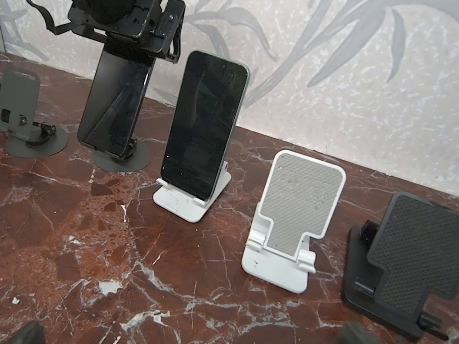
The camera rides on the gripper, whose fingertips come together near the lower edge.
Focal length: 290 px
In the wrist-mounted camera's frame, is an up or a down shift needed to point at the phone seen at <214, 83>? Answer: up
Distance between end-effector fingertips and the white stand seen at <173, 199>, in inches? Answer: 10.5
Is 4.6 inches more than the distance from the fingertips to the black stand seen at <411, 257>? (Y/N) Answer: N.
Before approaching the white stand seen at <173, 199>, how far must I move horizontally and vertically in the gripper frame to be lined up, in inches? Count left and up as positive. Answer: (0.8, -4.1)
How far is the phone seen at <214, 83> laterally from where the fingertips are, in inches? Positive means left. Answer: -0.9
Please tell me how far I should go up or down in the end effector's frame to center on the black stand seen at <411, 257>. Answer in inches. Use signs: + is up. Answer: -3.6
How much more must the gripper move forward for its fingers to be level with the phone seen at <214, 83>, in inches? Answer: 9.9
